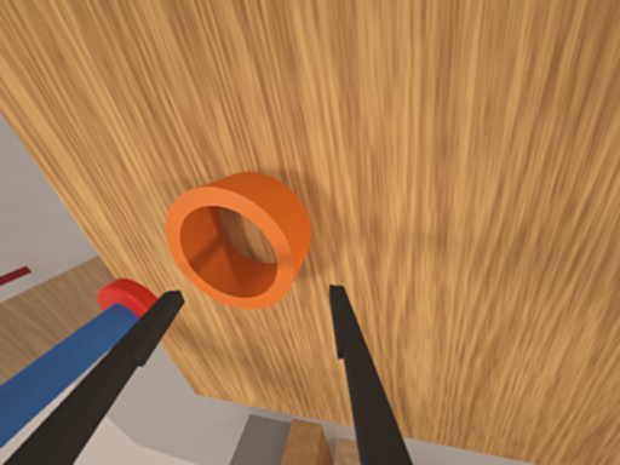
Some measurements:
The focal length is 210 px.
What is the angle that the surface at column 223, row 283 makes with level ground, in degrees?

90

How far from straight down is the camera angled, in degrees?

30

